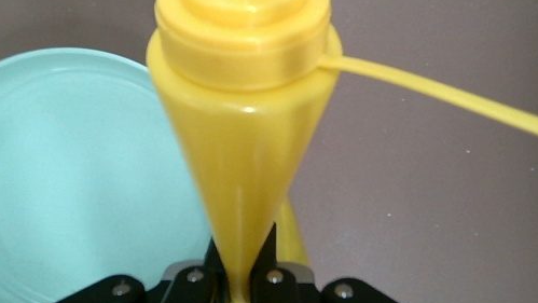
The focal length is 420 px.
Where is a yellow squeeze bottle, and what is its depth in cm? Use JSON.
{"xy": [240, 41], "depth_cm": 8.4}
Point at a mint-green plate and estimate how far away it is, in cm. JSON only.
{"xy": [60, 189], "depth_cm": 27.7}
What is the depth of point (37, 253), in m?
0.280
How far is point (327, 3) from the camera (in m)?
0.096
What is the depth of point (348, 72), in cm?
28.7
